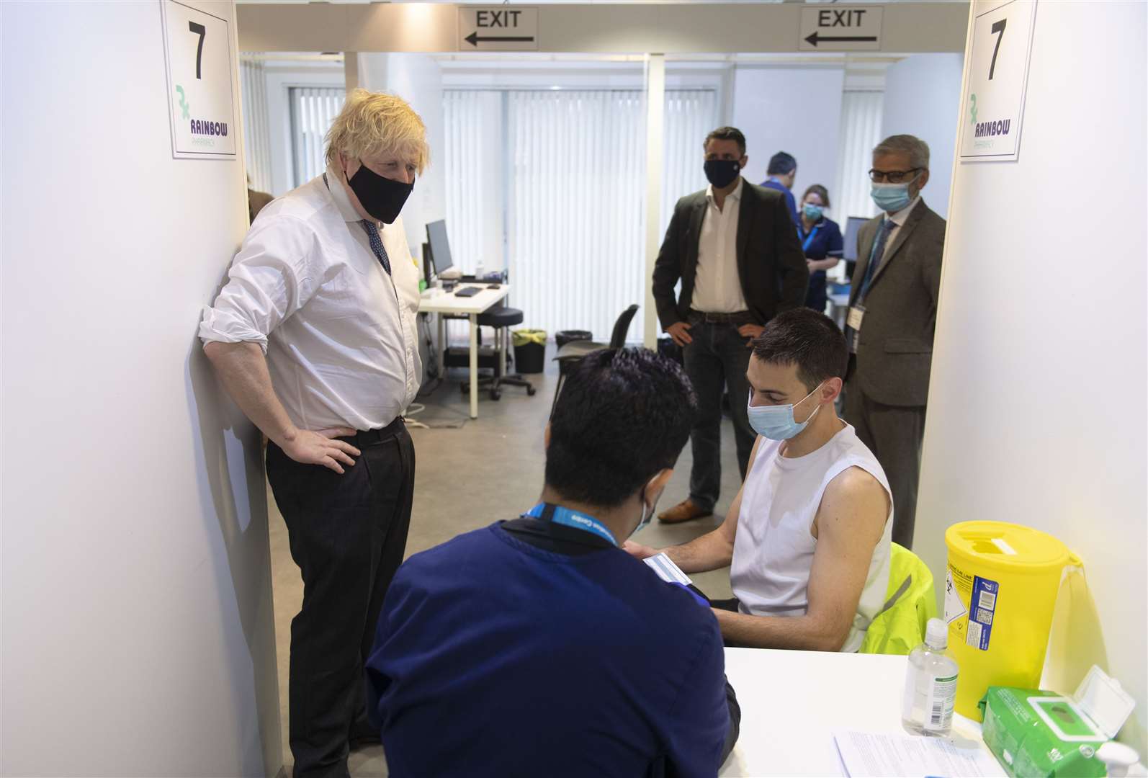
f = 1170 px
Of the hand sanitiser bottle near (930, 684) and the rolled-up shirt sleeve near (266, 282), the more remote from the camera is the rolled-up shirt sleeve.
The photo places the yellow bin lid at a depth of 2.06 m.
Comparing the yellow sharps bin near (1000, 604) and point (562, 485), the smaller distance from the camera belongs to point (562, 485).
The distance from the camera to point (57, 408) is 2.05 m.
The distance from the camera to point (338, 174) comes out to 2.76 m.
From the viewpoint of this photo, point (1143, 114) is 1.95 m away.
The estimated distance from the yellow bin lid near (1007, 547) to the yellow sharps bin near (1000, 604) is 0.11 m.
